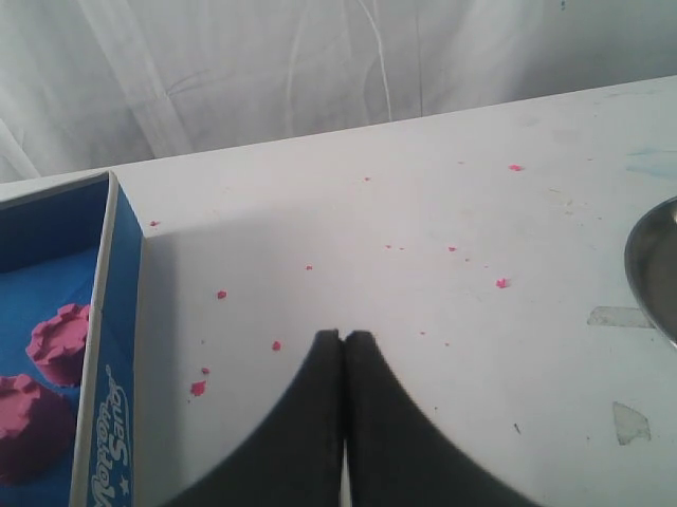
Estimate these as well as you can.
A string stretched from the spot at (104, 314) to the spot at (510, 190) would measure 40.4 centimeters.
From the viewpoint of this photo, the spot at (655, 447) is 33.0 centimeters away.
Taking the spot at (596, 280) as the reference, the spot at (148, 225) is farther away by 15.8 centimeters.
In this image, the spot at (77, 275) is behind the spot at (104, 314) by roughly 16.1 centimeters.
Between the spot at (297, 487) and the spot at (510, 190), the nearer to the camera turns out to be the spot at (297, 487).
